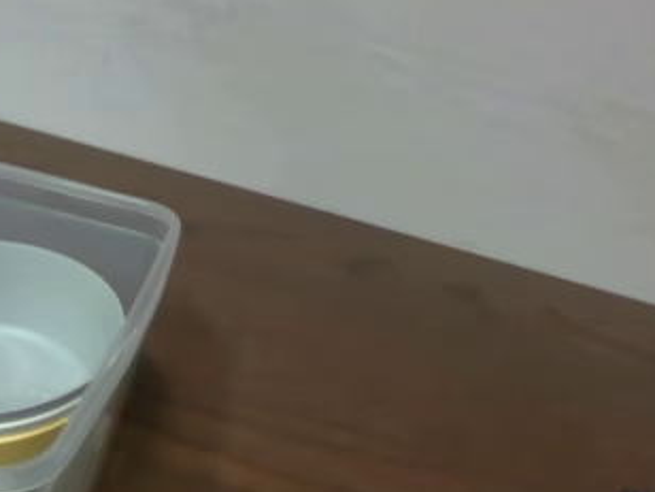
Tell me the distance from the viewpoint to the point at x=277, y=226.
That's 23 in.
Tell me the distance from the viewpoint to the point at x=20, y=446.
That's 9 in.
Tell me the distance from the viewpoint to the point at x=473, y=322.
That's 21 in.
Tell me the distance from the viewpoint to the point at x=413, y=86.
That's 22 in.
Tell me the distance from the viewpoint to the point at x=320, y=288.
That's 20 in.
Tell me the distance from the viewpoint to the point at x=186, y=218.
That's 21 in.
